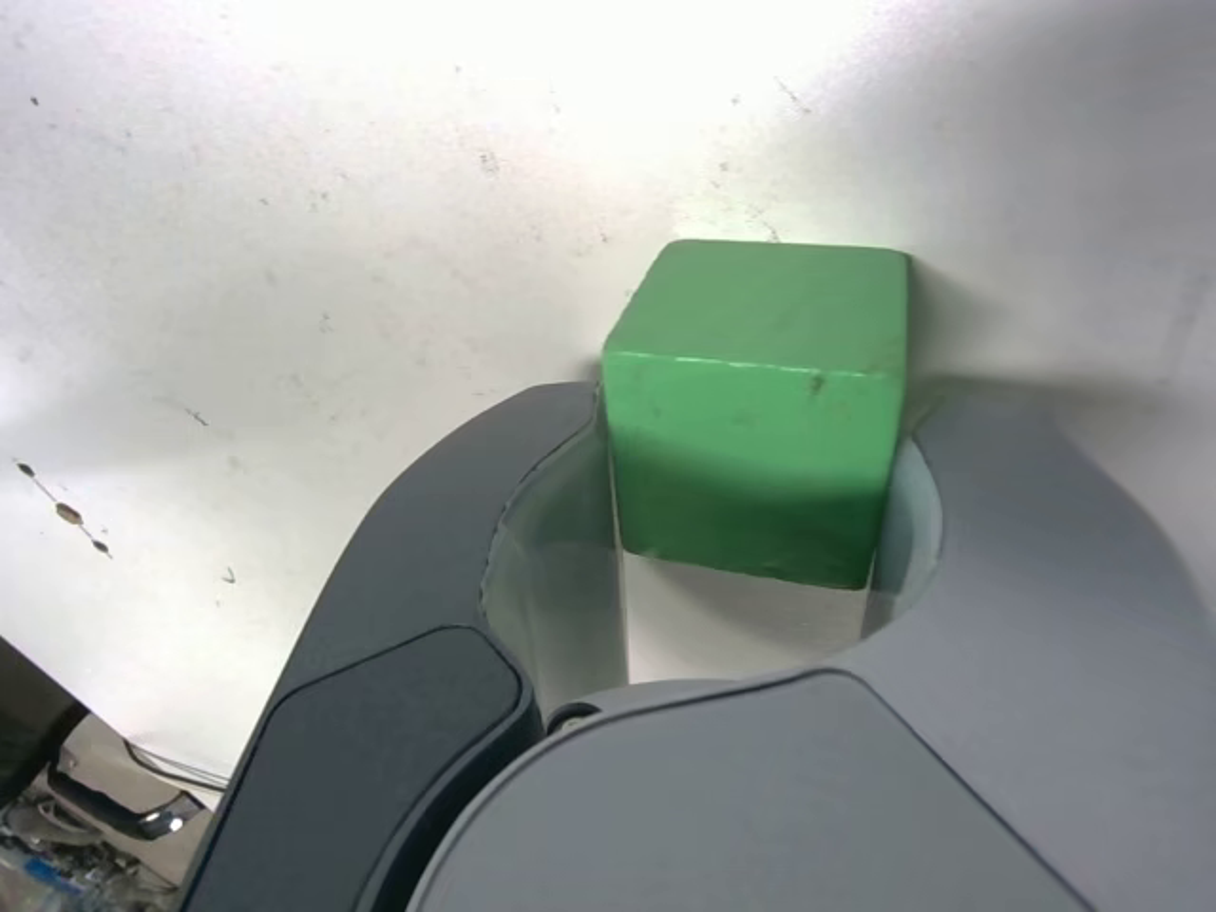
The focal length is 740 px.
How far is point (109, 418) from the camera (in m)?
0.221
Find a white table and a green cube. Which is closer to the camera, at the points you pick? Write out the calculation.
White table: pixel (287, 247), depth: about 15.9 cm
Green cube: pixel (760, 409), depth: about 9.7 cm
Compare the depths: 9.7 < 15.9
Closer: green cube
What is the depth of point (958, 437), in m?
0.093
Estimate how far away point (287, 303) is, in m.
0.168
